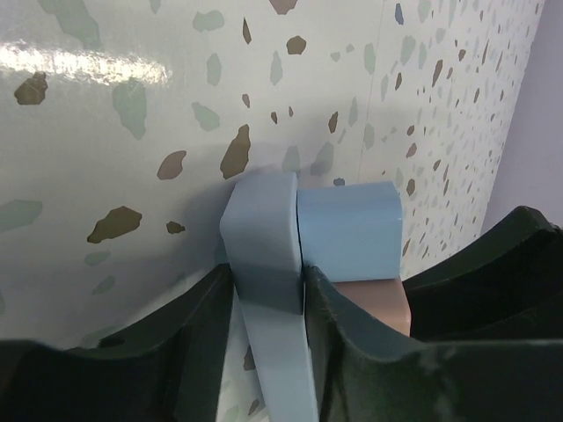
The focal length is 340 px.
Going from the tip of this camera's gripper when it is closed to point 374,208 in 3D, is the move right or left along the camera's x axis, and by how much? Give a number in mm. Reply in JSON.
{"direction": "right", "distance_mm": 43}

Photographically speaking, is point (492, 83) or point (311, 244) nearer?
point (311, 244)

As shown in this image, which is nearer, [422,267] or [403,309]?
[403,309]

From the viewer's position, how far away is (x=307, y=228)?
0.139 metres

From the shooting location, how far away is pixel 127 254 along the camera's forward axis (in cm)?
12.7

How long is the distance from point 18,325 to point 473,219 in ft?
2.056

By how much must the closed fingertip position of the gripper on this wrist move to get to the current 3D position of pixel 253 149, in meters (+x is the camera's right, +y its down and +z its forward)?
(-0.007, -0.055, 0.011)

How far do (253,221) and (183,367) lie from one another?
6.5cm

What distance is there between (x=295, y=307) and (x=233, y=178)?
6.4 centimetres

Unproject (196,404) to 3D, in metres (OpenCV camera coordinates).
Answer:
(-0.023, 0.048, 0.085)

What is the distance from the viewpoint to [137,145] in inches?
4.67

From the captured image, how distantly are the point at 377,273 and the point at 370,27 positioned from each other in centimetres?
14.7

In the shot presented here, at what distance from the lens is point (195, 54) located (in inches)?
4.93

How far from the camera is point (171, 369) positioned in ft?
0.217

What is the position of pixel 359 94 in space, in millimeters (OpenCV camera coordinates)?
(45, -74, 213)

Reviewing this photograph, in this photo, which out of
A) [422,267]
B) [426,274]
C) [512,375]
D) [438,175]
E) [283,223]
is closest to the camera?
[512,375]

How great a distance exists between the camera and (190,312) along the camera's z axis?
0.299 feet

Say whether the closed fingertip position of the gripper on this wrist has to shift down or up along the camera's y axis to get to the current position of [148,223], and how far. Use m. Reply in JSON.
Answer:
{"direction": "up", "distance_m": 0.021}

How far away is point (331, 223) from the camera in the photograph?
138mm

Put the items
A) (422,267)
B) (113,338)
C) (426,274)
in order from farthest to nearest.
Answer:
(422,267) > (426,274) > (113,338)

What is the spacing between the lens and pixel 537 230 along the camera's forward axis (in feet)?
0.511

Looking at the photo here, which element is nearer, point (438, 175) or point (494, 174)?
point (438, 175)

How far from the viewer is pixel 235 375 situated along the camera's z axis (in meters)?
0.197

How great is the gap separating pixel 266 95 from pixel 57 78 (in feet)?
0.275

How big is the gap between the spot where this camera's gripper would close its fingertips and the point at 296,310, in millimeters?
22

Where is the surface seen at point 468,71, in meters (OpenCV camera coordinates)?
(0.190, -0.149, 0.356)

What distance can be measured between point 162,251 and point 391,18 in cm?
19.9
